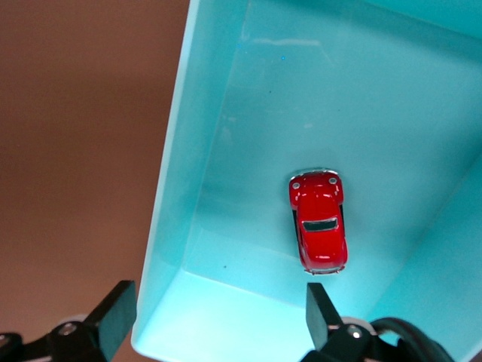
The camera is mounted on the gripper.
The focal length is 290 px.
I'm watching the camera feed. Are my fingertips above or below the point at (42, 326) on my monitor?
Above.

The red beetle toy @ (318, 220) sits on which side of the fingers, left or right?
Right.

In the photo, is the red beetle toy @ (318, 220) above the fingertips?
Yes.

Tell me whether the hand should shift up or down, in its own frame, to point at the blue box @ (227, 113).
Up.

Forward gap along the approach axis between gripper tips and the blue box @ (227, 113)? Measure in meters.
Approximately 0.114 m.

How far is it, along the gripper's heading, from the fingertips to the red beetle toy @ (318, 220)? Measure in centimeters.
Approximately 9.9 cm.

